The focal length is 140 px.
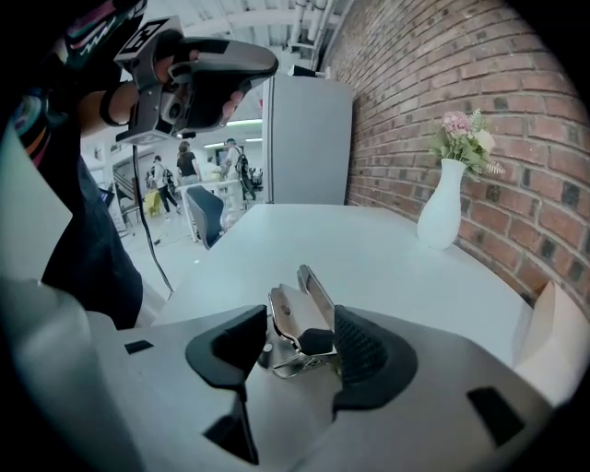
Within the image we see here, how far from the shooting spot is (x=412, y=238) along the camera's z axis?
0.314 metres

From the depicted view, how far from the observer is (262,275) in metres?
0.190

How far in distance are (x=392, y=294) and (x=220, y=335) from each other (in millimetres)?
192

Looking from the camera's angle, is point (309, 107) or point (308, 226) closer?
point (308, 226)

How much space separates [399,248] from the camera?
26.4cm

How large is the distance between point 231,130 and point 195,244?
3.957 m

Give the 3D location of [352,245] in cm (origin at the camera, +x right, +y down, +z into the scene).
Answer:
(11.3, 1.6, 27.3)

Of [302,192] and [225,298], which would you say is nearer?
[225,298]

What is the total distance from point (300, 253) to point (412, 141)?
0.621 meters

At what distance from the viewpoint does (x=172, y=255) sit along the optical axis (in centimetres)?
144.4

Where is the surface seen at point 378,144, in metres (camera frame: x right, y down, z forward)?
(0.435, -0.502, 0.609)

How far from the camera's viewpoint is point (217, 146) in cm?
347.1

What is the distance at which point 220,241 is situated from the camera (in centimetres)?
27.2

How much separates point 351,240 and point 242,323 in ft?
0.896

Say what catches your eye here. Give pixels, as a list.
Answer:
- clip (295,314)

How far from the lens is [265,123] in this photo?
697 millimetres

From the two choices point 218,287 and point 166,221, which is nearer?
point 218,287

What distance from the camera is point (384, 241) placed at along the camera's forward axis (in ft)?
0.954
